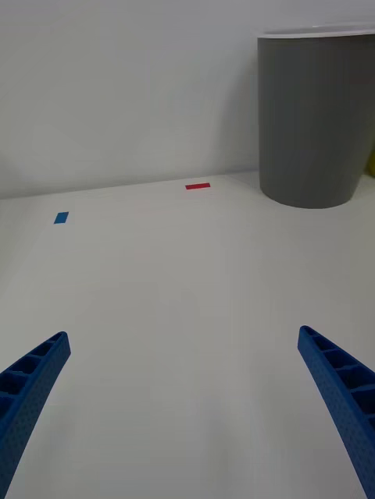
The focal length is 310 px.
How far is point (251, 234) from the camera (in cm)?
43.4
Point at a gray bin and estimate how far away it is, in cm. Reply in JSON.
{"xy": [316, 117], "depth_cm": 39.4}
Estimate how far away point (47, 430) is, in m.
0.24
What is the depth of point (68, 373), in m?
0.28
